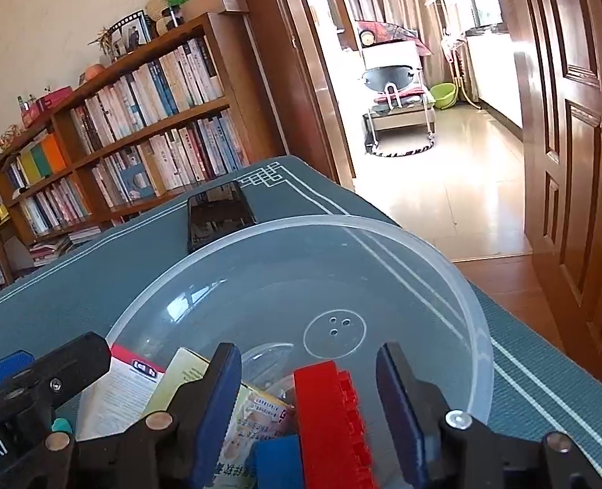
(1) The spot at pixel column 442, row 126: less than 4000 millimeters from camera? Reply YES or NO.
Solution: YES
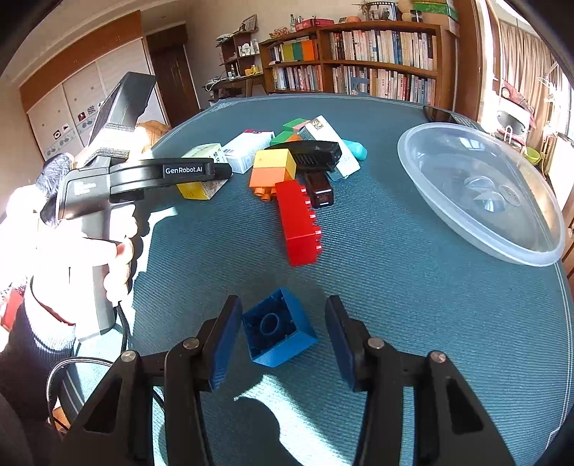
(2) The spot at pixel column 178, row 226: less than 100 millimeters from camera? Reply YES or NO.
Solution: NO
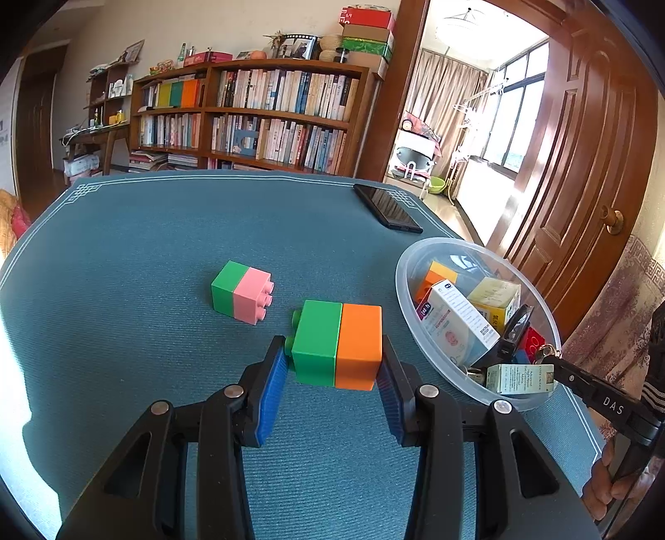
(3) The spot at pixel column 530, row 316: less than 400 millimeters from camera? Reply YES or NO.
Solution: YES
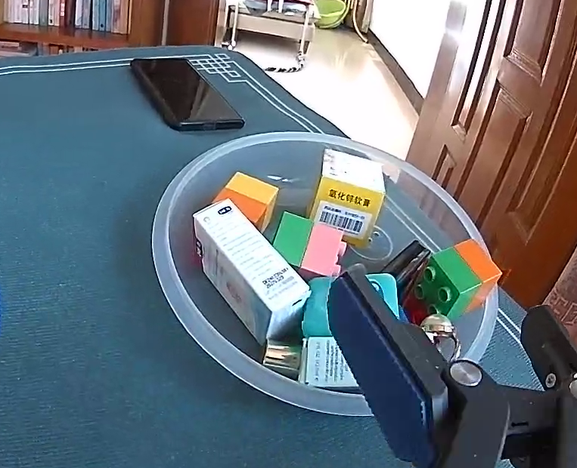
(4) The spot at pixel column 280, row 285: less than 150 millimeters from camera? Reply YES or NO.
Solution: NO
